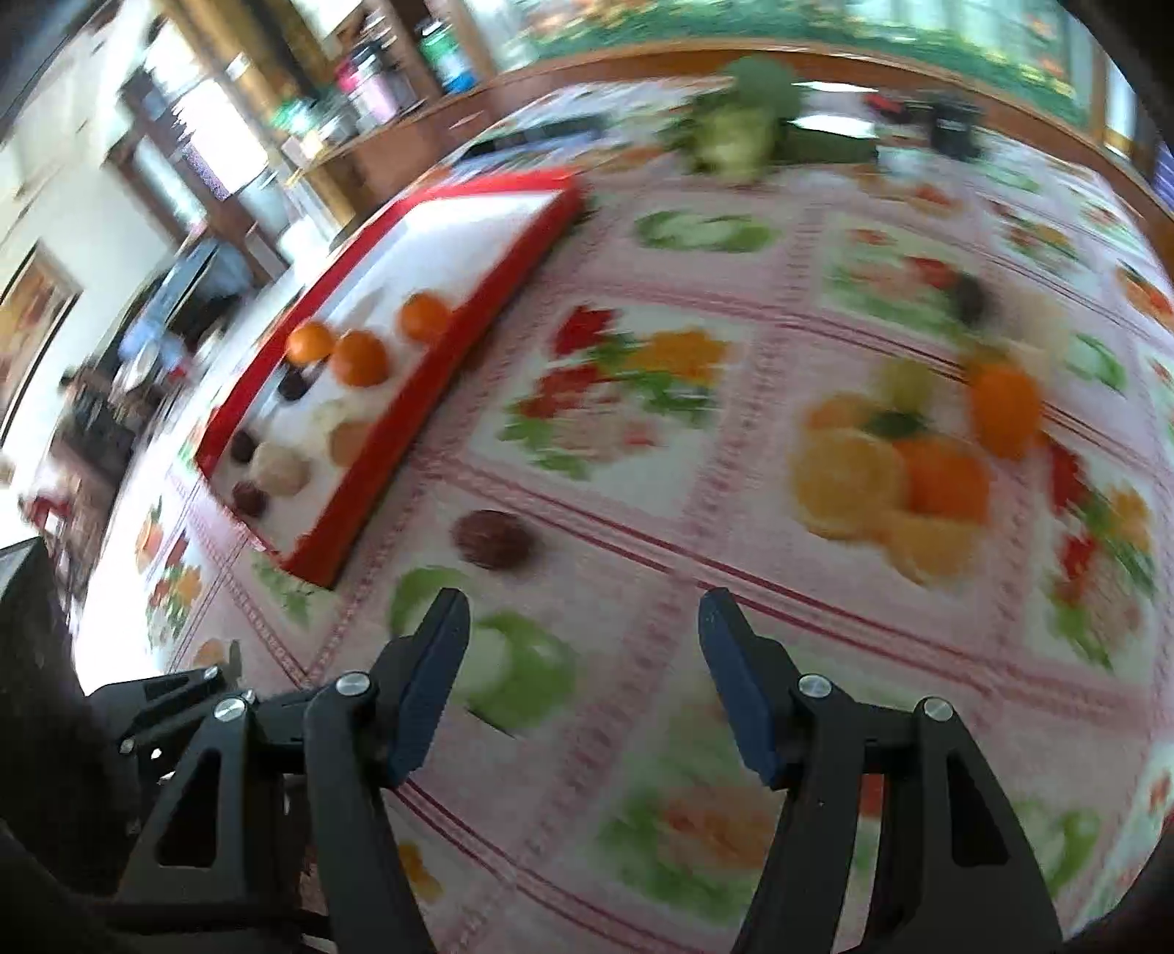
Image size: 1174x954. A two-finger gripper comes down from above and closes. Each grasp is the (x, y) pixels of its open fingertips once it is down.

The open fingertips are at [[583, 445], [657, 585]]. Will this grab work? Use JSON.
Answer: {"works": false, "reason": "misses"}

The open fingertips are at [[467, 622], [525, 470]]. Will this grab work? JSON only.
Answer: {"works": true}

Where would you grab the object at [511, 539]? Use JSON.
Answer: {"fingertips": [[490, 596], [499, 495]]}

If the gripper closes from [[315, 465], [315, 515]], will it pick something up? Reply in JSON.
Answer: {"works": false, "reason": "misses"}

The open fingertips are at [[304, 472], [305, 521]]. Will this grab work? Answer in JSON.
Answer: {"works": false, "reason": "misses"}

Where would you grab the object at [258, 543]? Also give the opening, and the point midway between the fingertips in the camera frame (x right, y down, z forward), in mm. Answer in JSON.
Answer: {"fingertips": [[251, 551], [269, 514]], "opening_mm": 25, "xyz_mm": [-186, 28, 212]}

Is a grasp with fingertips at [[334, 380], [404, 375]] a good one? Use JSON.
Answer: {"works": true}

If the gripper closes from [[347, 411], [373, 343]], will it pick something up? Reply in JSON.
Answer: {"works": true}

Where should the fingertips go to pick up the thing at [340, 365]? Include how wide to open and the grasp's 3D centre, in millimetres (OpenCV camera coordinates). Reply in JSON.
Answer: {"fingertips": [[343, 410], [393, 335]], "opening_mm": 57, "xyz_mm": [-127, -67, 241]}

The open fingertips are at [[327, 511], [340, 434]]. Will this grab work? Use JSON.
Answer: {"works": false, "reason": "misses"}

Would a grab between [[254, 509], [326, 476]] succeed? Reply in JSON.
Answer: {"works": false, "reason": "blocked"}

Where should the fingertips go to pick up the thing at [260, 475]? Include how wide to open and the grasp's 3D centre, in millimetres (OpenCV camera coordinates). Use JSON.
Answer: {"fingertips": [[260, 498], [323, 453]], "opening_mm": 60, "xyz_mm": [-170, -4, 222]}

